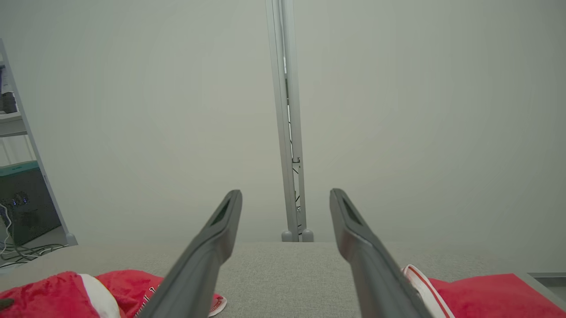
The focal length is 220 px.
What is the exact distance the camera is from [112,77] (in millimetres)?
718

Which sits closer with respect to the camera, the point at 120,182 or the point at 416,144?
the point at 416,144

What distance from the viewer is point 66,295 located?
0.277 metres

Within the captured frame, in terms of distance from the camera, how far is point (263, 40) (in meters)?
0.640

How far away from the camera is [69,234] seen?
894 mm

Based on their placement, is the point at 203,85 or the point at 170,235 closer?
the point at 203,85

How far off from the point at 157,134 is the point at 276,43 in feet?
1.620

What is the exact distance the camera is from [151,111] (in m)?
0.730

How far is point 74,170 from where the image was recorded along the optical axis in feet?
2.690

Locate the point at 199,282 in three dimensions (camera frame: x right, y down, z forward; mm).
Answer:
(-25, 37, 65)

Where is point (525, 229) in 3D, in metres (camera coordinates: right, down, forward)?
(0.758, 0.224, 0.650)

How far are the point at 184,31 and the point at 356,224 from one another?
2.558 ft

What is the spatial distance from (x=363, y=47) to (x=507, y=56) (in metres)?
0.374

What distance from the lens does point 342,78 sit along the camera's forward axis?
64.0 centimetres

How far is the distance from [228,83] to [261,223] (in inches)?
18.95

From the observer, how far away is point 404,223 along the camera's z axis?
2.345 feet

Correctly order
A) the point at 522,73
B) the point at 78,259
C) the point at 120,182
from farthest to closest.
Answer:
the point at 120,182
the point at 522,73
the point at 78,259

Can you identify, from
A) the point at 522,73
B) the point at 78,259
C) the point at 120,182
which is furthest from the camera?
the point at 120,182

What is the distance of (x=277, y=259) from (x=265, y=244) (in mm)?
72

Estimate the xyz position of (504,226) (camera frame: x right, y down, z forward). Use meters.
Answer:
(0.695, 0.216, 0.662)

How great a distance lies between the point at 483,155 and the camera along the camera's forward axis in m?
0.624

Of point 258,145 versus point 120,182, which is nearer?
point 258,145

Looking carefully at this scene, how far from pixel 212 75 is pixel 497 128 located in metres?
0.848
